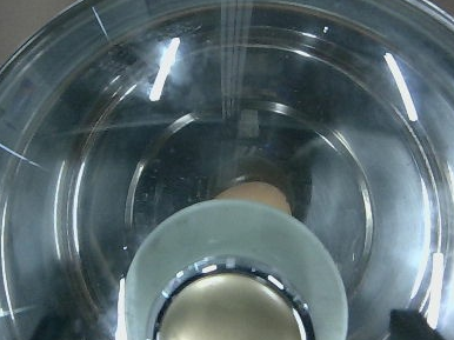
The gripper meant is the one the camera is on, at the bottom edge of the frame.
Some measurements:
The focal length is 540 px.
how far the lid @ column 205, row 75 from gripper fingers Approx. 14.0cm
